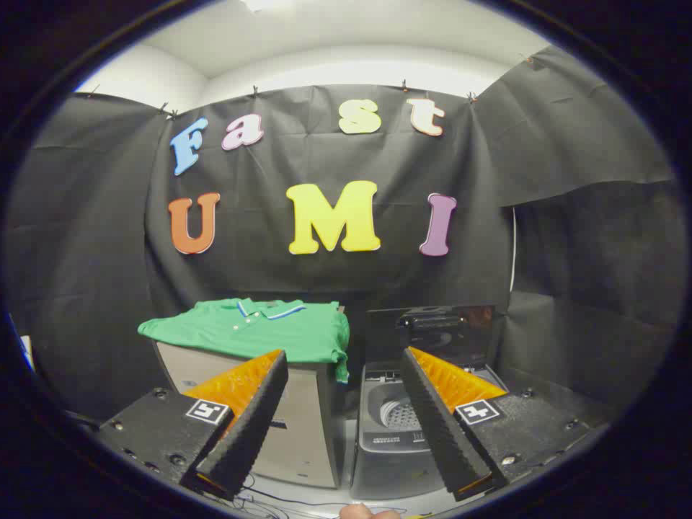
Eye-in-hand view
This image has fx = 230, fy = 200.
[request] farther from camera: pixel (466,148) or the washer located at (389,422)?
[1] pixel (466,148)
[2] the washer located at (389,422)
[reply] 1
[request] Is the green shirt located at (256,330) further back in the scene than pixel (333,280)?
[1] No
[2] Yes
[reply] 1
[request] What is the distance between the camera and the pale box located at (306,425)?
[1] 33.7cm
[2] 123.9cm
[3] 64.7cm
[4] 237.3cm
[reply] 1
